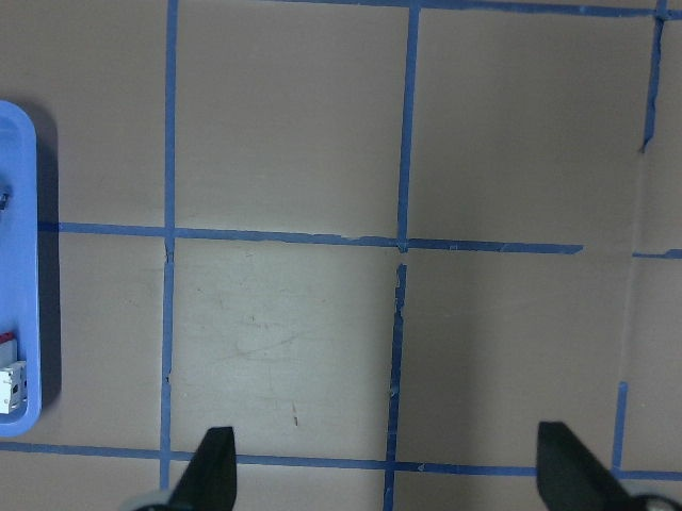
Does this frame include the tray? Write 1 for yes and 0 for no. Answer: 1
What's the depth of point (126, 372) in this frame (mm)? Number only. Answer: 520
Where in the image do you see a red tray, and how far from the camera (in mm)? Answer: no red tray visible
